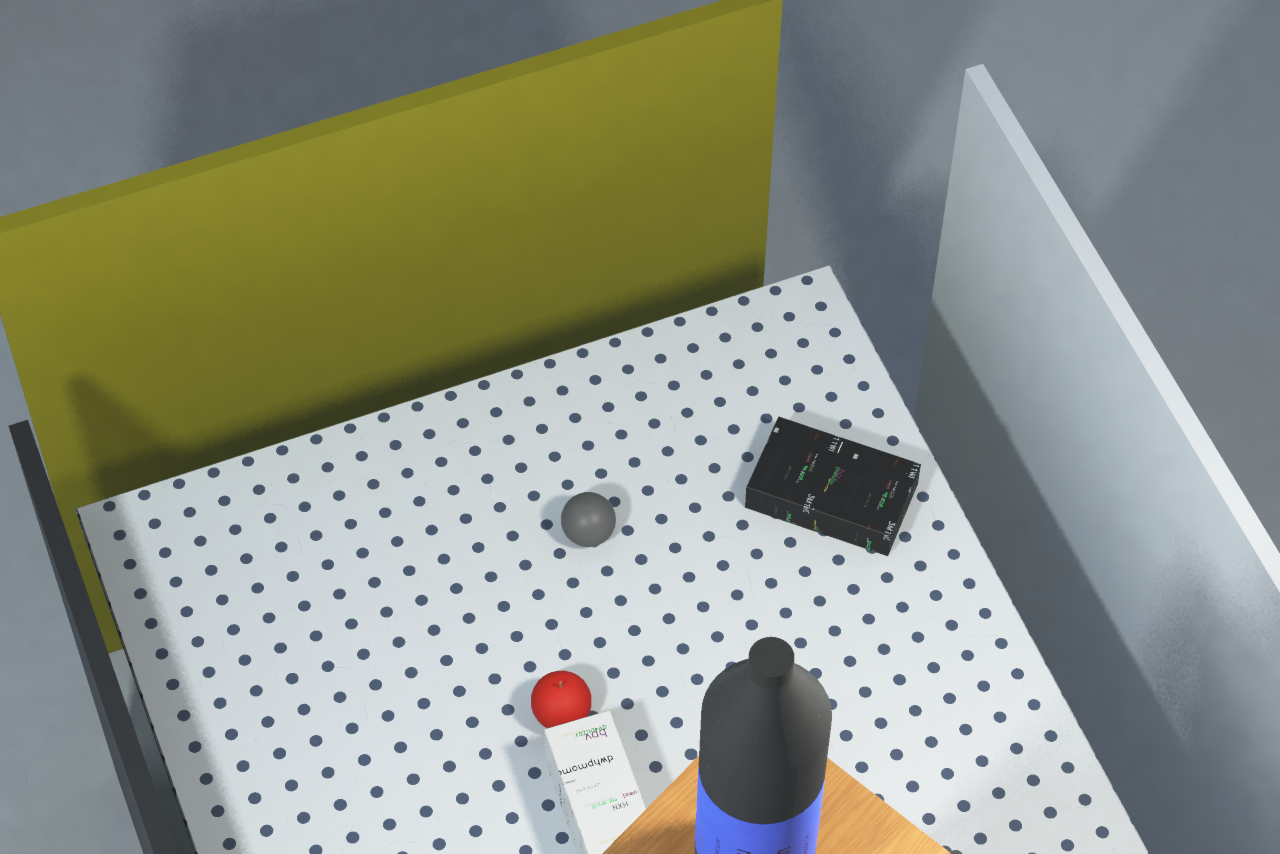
what depth is the box @ (832, 486) at
I need it in m. Use a full sentence.
Answer: The camera sees the box @ (832, 486) at a depth of 3.06 m.
what depth is the bottle @ (762, 756) at
I need it in m. Use a full sentence.
Answer: The camera sees the bottle @ (762, 756) at a depth of 1.96 m.
what depth is the ball @ (588, 519) at
I need it in m. Use a full sentence.
Answer: The camera sees the ball @ (588, 519) at a depth of 3.02 m.
what depth is the spot at (1089, 825) at
I need it in m. Use a full sentence.
Answer: The camera sees the spot at (1089, 825) at a depth of 2.89 m.
what depth is the spot at (833, 493) at
I need it in m. Use a full sentence.
Answer: The camera sees the spot at (833, 493) at a depth of 3.05 m.
what depth is the spot at (31, 444) at
I need it in m. Use a full sentence.
Answer: The camera sees the spot at (31, 444) at a depth of 2.93 m.
Seen from the camera, which is farther off, the spot at (641, 809) or the spot at (421, 392)? Use a full sentence.
Answer: Seen from the camera, of the spot at (641, 809) and the spot at (421, 392) the further one is the spot at (421, 392).
